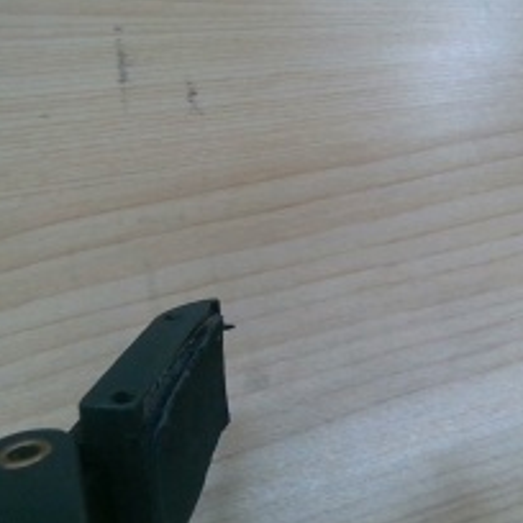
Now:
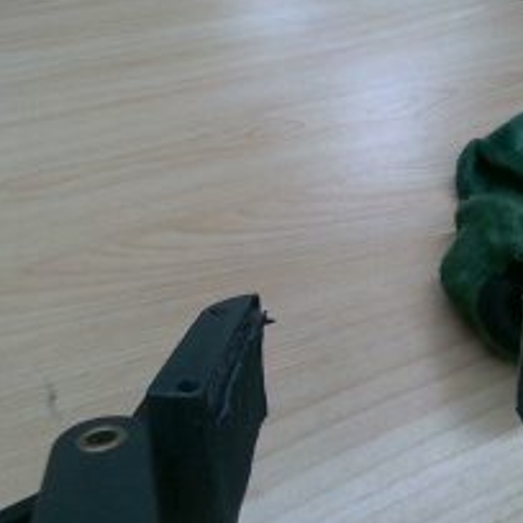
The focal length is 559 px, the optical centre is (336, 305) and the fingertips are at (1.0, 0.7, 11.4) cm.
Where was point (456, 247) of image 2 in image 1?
out of view
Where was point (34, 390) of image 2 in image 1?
[174, 85]
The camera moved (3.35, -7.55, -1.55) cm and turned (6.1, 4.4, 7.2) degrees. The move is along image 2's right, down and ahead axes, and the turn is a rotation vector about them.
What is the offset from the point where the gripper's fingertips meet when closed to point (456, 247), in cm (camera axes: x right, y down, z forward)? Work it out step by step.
In image 1: out of view, so can't triangulate
Depth by eye ≈ 23.2 cm
Right of the camera = (x - centre x) * depth / focal length = (456 - 336) * 23.2 / 559 = 5.0 cm
Down from the camera = (y - centre y) * depth / focal length = (247 - 305) * 23.2 / 559 = -2.4 cm
Offset = (right, down, depth) - fingertips = (5.0, -2.4, 23.2) - (1.0, 0.7, 11.4) = (4.0, -3.1, 11.8) cm
Between the fingers? no
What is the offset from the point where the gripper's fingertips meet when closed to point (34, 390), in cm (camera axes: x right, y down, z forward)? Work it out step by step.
In image 1: (174, 85)
Lens distortion: small
Without the rotation = (174, 85) rotated by (-6.1, -4.4, -7.2) degrees = (110, 170)
Shift in y = 170 - 390 = -220 px
Pixels from centre = 170 - 305 = -135 px
Depth = (focal length * move down - pixels from centre * move ahead) / shift = (559 * (-7.55) - (-135) * (-1.55)) / (-220) = (-4220.45 - 209.25) / (-220) = -4429.7 / (-220) = 20.1 cm
Right of the camera = (x - centre x) * depth / focal length = (34 - 336) * 20.1 / 559 = -10.9 cm
Down from the camera = (y - centre y) * depth / focal length = (390 - 305) * 20.1 / 559 = 3.1 cm
Offset = (right, down, depth) - fingertips = (-10.9, 3.1, 20.1) - (1.0, 0.7, 11.4) = (-11.9, 2.4, 8.7) cm
Between the fingers? no
